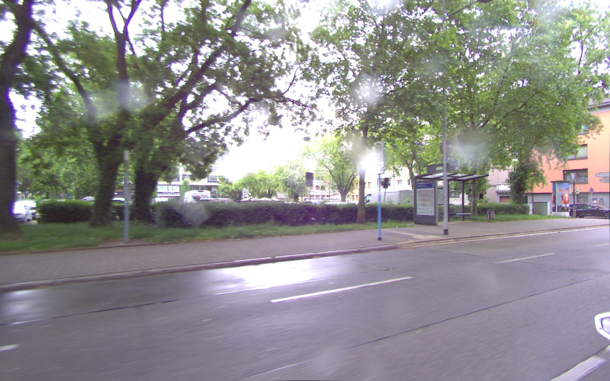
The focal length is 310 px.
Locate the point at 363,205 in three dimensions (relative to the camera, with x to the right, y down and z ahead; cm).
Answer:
(328, 74, 1831)

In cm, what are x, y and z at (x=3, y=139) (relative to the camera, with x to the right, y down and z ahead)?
(-913, -155, 939)

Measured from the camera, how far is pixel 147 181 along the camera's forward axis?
54.5ft

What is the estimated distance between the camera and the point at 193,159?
2082cm

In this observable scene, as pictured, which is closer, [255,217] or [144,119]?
[144,119]

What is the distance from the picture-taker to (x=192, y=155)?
2083cm

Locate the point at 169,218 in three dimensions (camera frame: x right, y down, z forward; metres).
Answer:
(-5.67, 1.01, 12.90)

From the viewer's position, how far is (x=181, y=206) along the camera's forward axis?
13.0 metres

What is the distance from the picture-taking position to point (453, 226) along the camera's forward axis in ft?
49.7

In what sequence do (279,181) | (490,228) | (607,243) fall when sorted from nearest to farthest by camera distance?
(607,243), (490,228), (279,181)

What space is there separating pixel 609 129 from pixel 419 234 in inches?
1484

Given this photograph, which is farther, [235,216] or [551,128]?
[551,128]

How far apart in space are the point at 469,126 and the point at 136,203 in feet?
69.3

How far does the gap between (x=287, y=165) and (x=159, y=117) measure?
53130 mm

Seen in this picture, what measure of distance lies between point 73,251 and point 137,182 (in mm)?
8770

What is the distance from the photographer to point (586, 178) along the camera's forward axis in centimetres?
3629

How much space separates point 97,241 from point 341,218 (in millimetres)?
11530

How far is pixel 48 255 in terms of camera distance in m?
7.80

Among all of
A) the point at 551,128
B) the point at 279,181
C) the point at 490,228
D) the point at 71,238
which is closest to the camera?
the point at 71,238

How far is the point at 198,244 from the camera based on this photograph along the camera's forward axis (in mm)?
9563

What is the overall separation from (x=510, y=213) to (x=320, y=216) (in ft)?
46.2

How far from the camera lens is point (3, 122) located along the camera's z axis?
9554 mm
